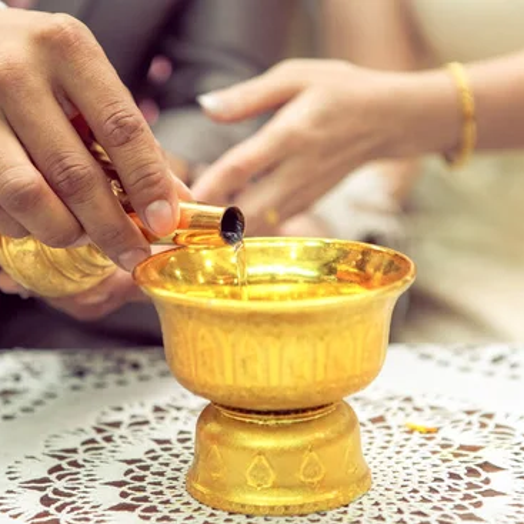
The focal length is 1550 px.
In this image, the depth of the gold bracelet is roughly 933 mm.
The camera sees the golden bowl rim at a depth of 579 mm.
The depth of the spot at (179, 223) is 655 mm.
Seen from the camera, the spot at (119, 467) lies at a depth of 652 mm.
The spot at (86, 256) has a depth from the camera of 680 mm.
